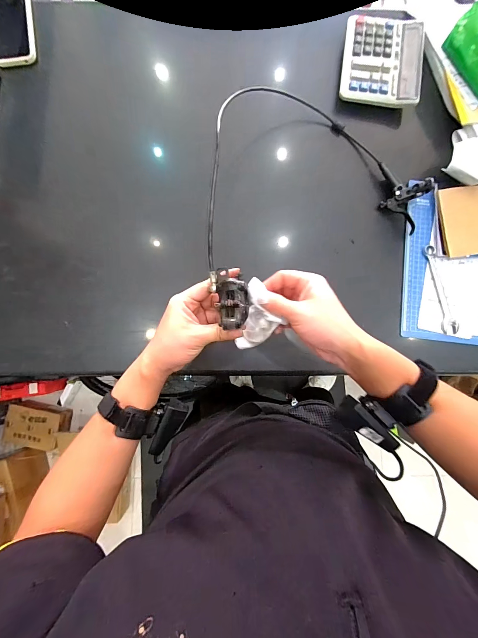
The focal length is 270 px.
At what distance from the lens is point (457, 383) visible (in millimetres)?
1088

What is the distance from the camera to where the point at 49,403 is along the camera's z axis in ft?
4.245

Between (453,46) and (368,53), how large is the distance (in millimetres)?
162

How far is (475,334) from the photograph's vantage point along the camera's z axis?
53.2 centimetres

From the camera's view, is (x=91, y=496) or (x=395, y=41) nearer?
(x=91, y=496)

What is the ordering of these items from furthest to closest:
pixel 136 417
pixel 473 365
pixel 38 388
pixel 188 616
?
pixel 38 388 > pixel 473 365 > pixel 136 417 > pixel 188 616

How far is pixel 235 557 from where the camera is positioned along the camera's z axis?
0.193 metres

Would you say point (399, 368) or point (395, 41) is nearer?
point (399, 368)

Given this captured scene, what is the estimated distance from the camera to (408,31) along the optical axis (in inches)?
21.73

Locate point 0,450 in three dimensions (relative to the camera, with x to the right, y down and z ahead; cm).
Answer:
(-117.6, 64.8, 134.9)

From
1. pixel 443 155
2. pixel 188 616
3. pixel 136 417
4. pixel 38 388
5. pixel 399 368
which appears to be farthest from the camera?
pixel 38 388

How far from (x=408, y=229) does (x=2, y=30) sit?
94.9cm

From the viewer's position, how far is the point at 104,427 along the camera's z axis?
1.032 feet

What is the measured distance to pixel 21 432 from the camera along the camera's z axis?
4.157 ft

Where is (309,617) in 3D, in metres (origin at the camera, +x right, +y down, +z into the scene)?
(0.040, 0.172, 0.157)

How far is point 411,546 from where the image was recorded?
0.217 metres

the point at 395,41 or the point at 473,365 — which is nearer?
the point at 395,41

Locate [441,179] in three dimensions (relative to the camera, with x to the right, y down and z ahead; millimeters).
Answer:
(402, -276, 544)

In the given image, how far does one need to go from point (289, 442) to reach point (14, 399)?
1479mm

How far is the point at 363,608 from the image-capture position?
158mm

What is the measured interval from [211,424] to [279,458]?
0.671ft

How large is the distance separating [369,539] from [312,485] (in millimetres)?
55
